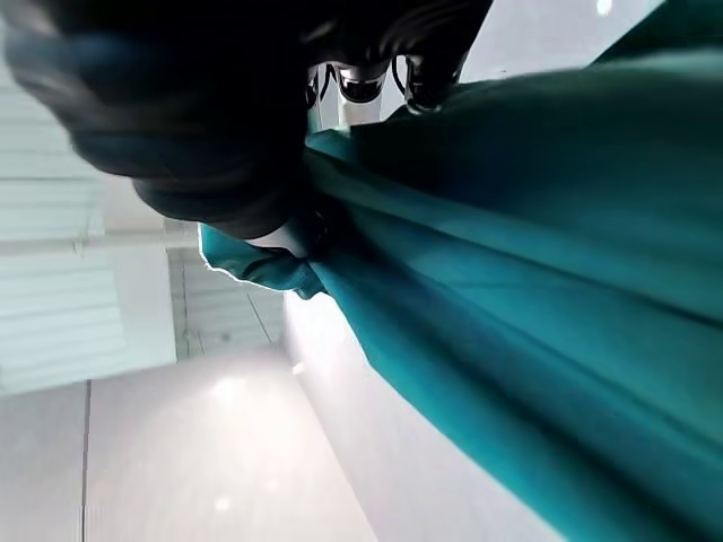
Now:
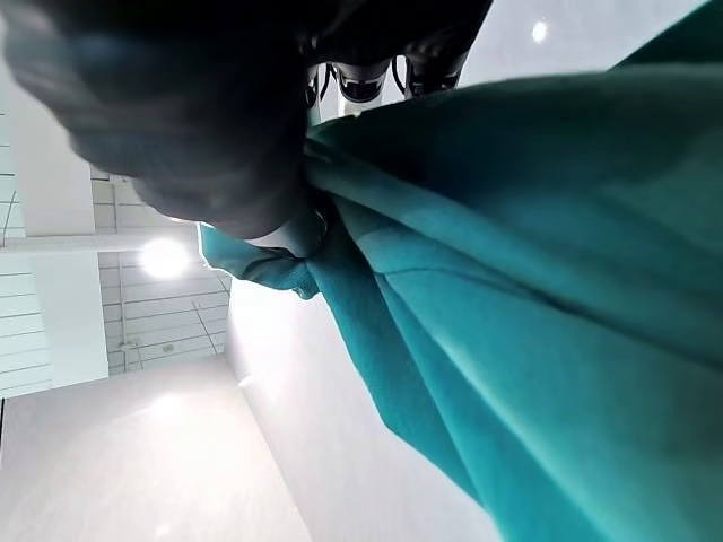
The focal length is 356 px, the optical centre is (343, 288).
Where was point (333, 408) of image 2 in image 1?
[386, 394]
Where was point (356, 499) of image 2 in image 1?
[409, 483]
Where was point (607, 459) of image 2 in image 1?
out of view
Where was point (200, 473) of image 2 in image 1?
[260, 451]
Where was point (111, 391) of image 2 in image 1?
[178, 374]
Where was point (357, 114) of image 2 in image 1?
moved
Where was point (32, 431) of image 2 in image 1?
[114, 408]
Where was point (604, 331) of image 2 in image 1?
out of view
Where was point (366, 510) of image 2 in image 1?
[420, 494]
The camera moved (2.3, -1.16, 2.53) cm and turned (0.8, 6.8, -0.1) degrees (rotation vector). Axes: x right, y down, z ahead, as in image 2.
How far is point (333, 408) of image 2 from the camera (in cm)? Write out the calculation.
Same point in image 1: (386, 394)
Lens distortion: small
Without the rotation = (386, 394) rotated by (-0.8, -6.8, 0.1) degrees = (343, 399)
Parallax in x = 343 - 333 = 10 px
Pixels from centre = 343 - 343 = 0 px
Depth = (focal length * move right - pixels from centre * move ahead) / parallax = (356 * 2.3 - 0 * 2.53) / 10 = (818.8 - 0) / 10 = 818.8 / 10 = 81.9 cm
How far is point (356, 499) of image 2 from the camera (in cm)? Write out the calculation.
Same point in image 1: (409, 483)
Lens distortion: small
Without the rotation = (409, 483) rotated by (-0.8, -6.8, 0.1) degrees = (366, 487)
Parallax in y = 487 - 499 = -12 px
Pixels from centre = 487 - 288 = 199 px
Depth = (focal length * move down - pixels from centre * move ahead) / parallax = (356 * (-1.16) - 199 * 2.53) / (-12) = (-412.96 - 503.47) / (-12) = -916.43 / (-12) = 76.4 cm
